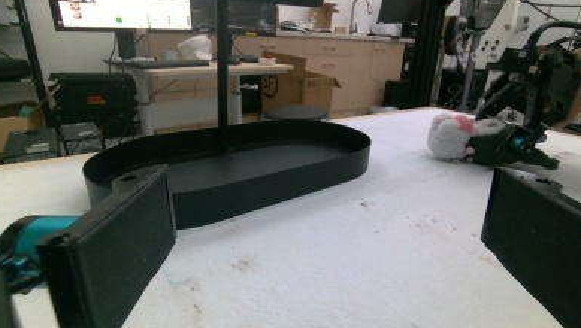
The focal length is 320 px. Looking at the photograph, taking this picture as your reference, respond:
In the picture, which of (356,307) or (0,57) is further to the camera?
(0,57)

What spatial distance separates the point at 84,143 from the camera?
4.765ft

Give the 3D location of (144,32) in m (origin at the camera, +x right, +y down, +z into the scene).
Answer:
(-0.701, -0.635, 1.543)

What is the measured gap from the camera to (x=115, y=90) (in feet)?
8.08

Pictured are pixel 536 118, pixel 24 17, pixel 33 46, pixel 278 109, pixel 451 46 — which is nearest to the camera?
pixel 536 118

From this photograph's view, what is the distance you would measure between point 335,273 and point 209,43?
1.81 m

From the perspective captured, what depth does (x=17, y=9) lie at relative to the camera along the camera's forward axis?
2034 mm

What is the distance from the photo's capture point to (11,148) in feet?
4.00

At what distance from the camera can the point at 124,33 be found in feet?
5.12

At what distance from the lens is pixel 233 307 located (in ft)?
0.56

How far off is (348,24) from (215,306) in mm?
3644

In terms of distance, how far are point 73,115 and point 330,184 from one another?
2.68m

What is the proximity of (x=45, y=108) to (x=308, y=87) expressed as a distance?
1.86m

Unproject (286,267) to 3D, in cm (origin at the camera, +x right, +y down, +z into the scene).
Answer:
(-0.3, 6.5, 20.3)

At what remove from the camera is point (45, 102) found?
7.437 ft

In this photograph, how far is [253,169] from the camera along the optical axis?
0.35 m

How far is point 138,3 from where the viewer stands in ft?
4.85

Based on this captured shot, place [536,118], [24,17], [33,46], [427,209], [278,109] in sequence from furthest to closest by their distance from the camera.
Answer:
[33,46] > [24,17] > [278,109] > [536,118] > [427,209]

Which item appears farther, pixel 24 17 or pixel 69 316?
pixel 24 17

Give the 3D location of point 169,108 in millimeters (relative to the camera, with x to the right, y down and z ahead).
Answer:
(-682, -317, 1828)

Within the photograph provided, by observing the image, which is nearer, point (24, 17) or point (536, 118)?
point (536, 118)

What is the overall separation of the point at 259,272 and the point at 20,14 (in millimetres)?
2702

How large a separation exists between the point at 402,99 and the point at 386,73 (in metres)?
0.45
